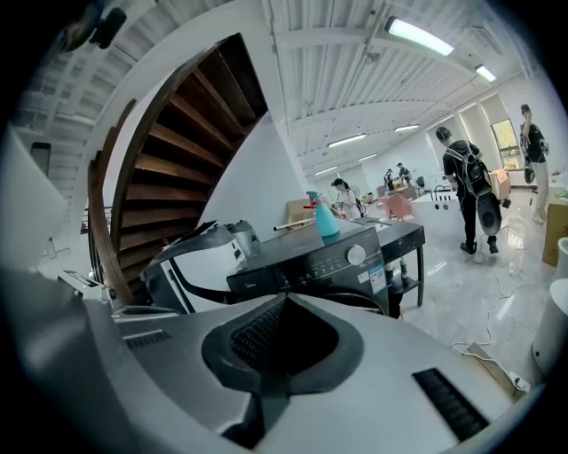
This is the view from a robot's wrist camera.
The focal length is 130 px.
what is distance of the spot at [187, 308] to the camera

Approx. 61.2 cm.

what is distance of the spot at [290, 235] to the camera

Approx. 85.4 cm.

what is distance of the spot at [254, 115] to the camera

Approx. 150.7 cm.

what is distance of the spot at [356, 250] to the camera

Approx. 40.3 cm.

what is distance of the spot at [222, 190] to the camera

Approx. 180.0 cm.

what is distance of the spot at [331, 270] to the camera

Approx. 42.8 cm.

